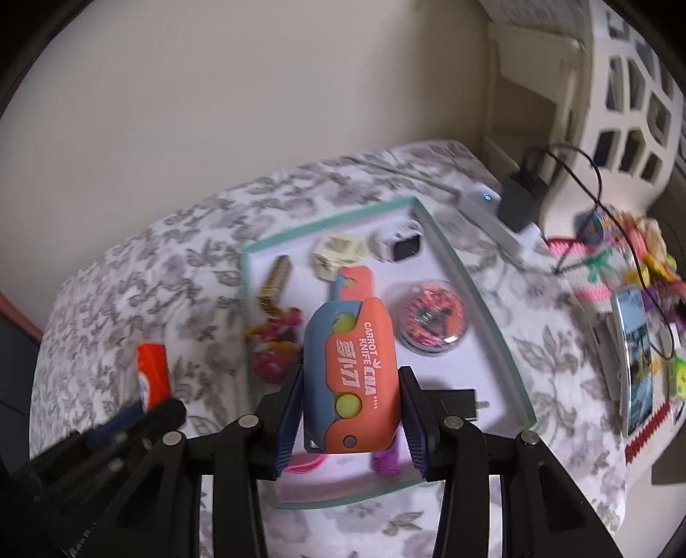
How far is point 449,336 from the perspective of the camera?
209 millimetres

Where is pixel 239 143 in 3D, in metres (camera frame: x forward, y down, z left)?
(0.397, -0.297, 0.201)

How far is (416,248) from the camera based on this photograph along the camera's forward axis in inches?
11.04

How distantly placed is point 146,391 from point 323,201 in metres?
0.338

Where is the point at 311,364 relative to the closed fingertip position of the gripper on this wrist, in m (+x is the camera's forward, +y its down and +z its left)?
(-0.019, -0.010, 0.016)

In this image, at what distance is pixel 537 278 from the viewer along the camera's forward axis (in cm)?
25.3

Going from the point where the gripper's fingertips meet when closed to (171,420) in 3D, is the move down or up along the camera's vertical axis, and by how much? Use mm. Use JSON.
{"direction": "down", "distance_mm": 25}

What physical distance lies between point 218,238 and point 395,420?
0.384 metres

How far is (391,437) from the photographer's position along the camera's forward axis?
9.7 centimetres

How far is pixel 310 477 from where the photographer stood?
0.630 ft

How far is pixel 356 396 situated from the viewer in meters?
0.099

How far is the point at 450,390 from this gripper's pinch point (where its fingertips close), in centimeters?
9.5

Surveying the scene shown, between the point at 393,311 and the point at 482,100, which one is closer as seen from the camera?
the point at 393,311

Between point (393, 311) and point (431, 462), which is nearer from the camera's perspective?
point (431, 462)

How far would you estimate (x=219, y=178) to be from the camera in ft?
1.438

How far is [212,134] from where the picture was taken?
369 millimetres

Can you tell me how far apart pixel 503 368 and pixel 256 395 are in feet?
0.777

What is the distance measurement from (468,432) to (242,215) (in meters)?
0.426

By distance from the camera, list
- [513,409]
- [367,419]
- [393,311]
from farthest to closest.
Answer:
[393,311] → [513,409] → [367,419]

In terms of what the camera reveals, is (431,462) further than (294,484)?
No

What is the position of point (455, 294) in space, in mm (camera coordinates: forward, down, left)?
(230, -8, -99)

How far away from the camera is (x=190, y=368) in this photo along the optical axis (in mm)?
267

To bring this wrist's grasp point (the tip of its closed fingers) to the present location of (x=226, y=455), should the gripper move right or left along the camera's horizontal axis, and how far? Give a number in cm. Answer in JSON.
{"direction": "left", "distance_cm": 3.5}

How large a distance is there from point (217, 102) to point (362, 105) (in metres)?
0.263

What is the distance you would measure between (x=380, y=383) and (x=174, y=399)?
0.361 ft

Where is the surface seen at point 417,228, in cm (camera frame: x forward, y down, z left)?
(29.0, -8.5, -8.0)

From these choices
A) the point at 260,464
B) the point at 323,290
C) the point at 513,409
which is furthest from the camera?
the point at 323,290
